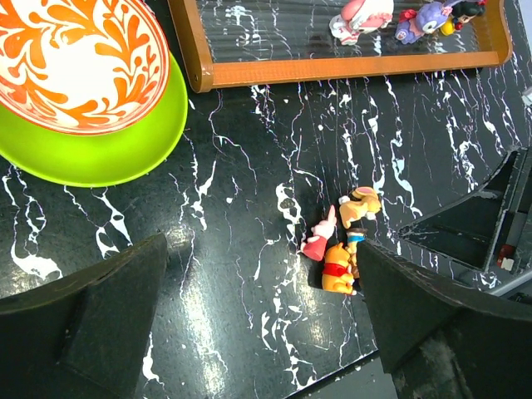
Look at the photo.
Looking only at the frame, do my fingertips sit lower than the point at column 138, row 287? No.
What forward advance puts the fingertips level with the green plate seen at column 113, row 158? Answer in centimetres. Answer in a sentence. Looking down the gripper's axis, the fingertips are behind the green plate seen at column 113, row 158 by 11.2 centimetres.
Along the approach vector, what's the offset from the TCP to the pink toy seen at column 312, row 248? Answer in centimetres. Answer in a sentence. The pink toy seen at column 312, row 248 lies ahead of the gripper tips, along the gripper axis, by 8.9 centimetres.
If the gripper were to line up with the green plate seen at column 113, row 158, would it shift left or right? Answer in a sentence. In the photo, the green plate seen at column 113, row 158 is found to the left of the gripper.
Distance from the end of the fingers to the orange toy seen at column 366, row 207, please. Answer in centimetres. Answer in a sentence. The distance separating the orange toy seen at column 366, row 207 from the fingertips is 22.7 centimetres.
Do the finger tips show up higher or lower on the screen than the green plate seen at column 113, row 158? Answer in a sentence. In the picture, the finger tips appear lower than the green plate seen at column 113, row 158.
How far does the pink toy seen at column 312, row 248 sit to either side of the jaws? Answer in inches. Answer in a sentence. With respect to the gripper tips, the lateral displacement of the pink toy seen at column 312, row 248 is 1.8 inches right.
